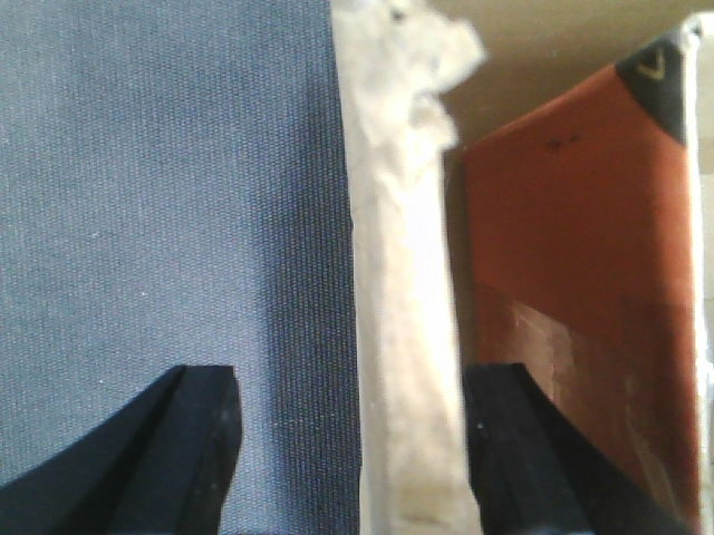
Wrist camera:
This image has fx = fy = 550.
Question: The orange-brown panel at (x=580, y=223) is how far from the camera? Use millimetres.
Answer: 122 mm

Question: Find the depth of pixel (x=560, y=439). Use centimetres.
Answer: 8.6 cm

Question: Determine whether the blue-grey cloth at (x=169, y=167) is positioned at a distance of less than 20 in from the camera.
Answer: yes

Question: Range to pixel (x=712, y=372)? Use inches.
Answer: 5.2 in

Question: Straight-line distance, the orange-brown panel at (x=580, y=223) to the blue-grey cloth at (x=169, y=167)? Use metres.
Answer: 0.177 m

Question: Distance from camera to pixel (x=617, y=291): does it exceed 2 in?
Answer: yes

